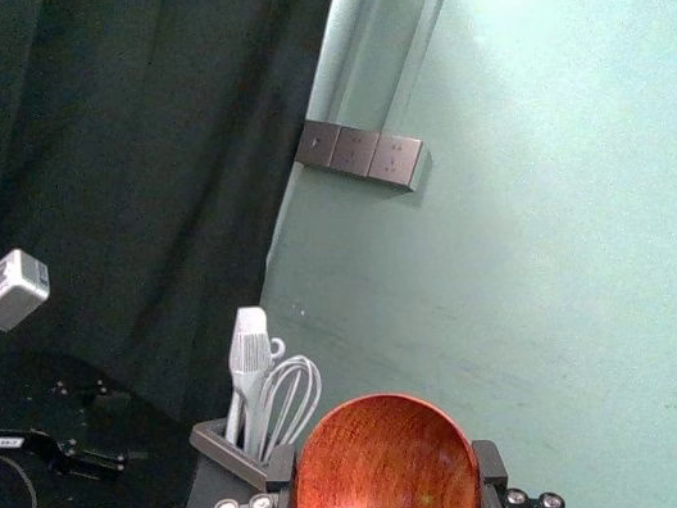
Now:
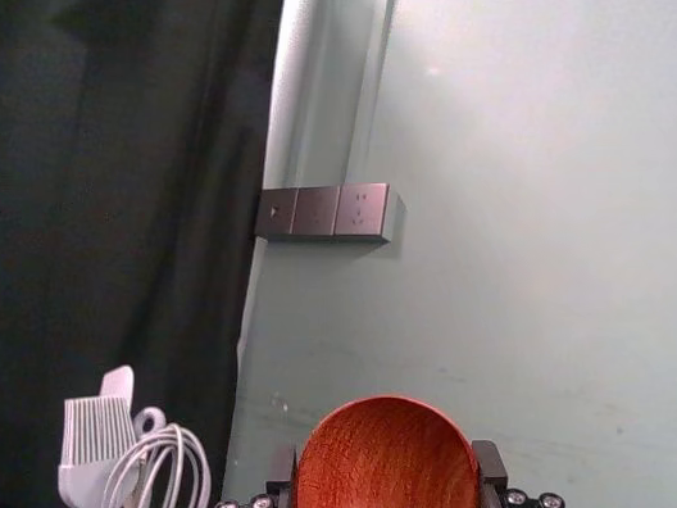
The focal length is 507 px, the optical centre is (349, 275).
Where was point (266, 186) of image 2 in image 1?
[309, 117]
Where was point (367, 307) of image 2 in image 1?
[385, 243]
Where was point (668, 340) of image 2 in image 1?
[618, 317]
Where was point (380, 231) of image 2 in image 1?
[408, 182]
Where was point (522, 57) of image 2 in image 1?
[563, 48]
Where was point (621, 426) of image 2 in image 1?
[566, 373]
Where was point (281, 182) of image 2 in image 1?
[324, 116]
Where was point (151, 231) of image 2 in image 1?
[207, 146]
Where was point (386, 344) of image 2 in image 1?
[396, 277]
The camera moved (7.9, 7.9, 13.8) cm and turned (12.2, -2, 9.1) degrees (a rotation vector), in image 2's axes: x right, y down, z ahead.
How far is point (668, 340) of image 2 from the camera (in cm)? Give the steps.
In image 1: (618, 317)
Lens distortion: small
With the camera's turn undone = (618, 317) rotated by (-12.2, 2, -9.1) degrees = (663, 383)
Parallax in y = 383 - 340 = 43 px
Pixels from centre = 383 - 275 = 108 px
Depth = (focal length × move down - pixels from centre × move ahead) / parallax = (507 × 7.9 - 108 × 13.8) / 43 = (4005.3 - 1490.4) / 43 = 2514.9 / 43 = 58.5 cm
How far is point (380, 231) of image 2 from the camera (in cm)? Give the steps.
In image 1: (408, 182)
Lens distortion: small
With the camera's turn undone = (408, 182) rotated by (-12.2, 2, -9.1) degrees = (418, 281)
Parallax in y = 281 - 231 = 50 px
Pixels from centre = 281 - 275 = 6 px
Depth = (focal length × move down - pixels from centre × move ahead) / parallax = (507 × 7.9 - 6 × 13.8) / 50 = (4005.3 - 82.8) / 50 = 3922.5 / 50 = 78.5 cm
